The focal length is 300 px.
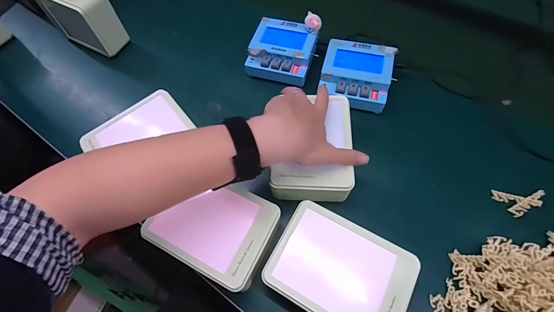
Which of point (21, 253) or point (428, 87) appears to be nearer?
point (21, 253)

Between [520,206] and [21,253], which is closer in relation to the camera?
[21,253]

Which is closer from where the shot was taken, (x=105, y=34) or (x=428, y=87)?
(x=428, y=87)

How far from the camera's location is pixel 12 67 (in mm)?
571

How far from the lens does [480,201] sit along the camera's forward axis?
0.388 m

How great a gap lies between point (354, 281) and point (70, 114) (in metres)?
0.550

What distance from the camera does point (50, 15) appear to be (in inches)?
21.43

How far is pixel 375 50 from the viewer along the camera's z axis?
0.459m

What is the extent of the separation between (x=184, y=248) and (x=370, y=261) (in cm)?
22.2

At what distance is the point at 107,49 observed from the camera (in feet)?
1.725

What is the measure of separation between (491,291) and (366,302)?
0.149 metres

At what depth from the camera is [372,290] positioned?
0.308 meters

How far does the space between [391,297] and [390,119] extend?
0.249 metres

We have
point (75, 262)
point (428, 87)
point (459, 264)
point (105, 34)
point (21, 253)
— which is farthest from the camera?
point (105, 34)

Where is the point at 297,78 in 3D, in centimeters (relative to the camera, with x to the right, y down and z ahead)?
(3.2, -12.4, 46.9)

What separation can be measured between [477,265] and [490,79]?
33.1 centimetres

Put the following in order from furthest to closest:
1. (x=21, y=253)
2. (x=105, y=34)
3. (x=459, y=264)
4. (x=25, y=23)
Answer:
(x=25, y=23) > (x=105, y=34) > (x=459, y=264) > (x=21, y=253)

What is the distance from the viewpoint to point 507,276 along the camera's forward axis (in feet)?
1.092

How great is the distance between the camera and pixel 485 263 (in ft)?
1.137

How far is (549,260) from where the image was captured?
13.28 inches

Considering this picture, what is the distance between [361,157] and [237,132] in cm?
15.5

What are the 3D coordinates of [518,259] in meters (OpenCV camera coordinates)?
(0.270, 0.115, 0.342)

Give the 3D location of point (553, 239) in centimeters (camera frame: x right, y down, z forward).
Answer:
(32.4, 9.8, 35.9)
